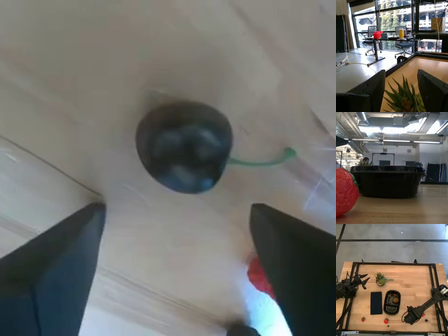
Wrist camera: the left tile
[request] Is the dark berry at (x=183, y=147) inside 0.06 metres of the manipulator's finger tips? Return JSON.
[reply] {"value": true}
